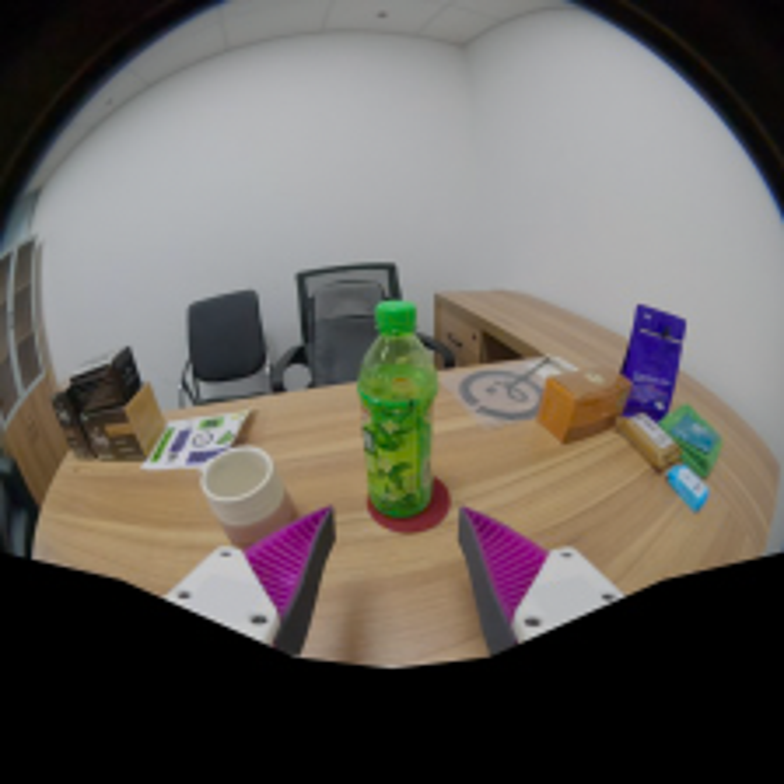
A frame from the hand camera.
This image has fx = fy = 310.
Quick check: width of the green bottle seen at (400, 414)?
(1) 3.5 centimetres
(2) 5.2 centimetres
2
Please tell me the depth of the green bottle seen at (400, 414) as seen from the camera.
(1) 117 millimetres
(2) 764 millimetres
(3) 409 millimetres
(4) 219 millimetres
4
